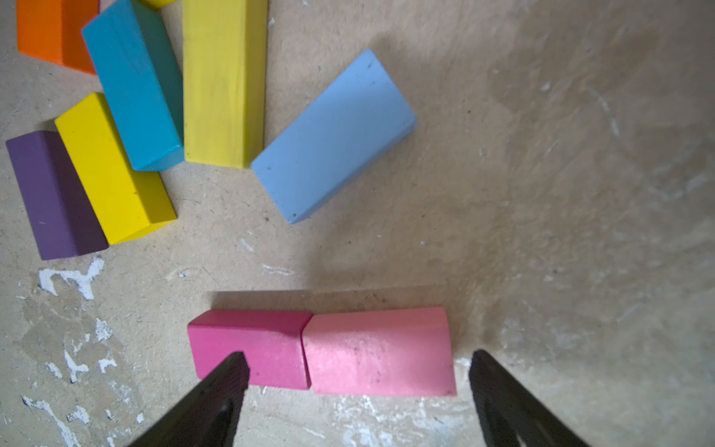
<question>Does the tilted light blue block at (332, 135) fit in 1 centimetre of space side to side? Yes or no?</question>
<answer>no</answer>
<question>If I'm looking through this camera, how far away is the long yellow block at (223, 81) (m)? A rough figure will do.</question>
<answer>0.10 metres</answer>
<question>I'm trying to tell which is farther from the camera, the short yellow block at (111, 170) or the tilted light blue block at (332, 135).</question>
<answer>the short yellow block</answer>
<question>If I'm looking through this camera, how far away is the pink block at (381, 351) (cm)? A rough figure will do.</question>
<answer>10 centimetres</answer>
